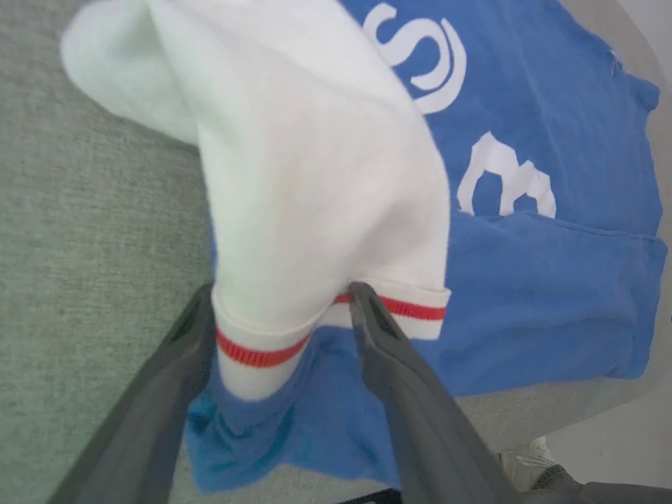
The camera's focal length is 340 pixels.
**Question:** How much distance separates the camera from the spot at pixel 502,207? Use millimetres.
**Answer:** Roughly 169 millimetres.

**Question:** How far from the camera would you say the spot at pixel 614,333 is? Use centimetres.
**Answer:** It's 24.7 centimetres away.

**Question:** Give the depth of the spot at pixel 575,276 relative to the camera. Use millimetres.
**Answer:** About 201 millimetres.

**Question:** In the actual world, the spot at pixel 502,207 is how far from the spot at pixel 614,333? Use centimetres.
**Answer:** roughly 15.3 centimetres

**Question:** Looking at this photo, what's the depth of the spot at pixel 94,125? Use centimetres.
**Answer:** About 8.2 centimetres.

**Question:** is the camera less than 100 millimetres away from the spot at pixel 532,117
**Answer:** no

